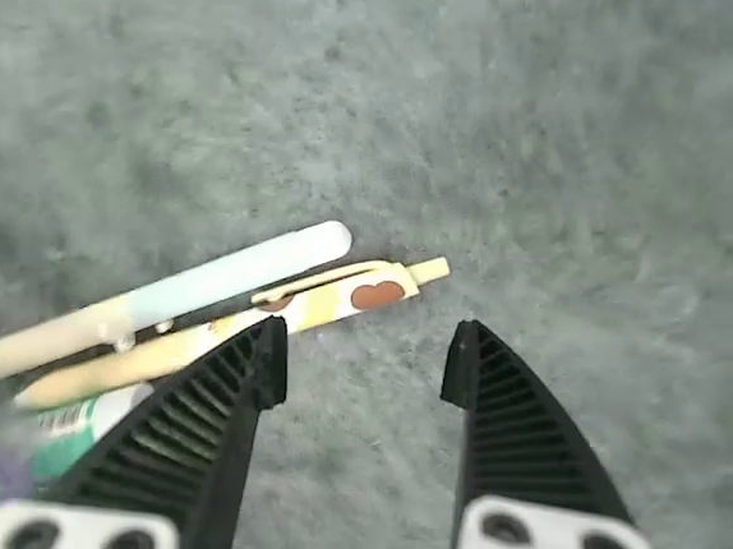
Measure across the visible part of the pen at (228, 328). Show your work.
True span ≈ 13.9 cm
Opposite edges: (19, 395), (445, 260)
Span in the image = √((445 - 19)² + (395 - 260)²) = 447 px
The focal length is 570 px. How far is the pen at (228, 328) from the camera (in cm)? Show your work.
Distance = focal length × true span / span in the image = 570 × 13.9 / 447 = 17.7 cm
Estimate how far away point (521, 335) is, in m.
0.166
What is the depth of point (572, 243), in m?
0.163
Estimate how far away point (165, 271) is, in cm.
18.1
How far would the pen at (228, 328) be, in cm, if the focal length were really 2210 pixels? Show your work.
Distance = focal length × true span / span in the image = 2210 × 13.9 / 447 = 68.7 cm
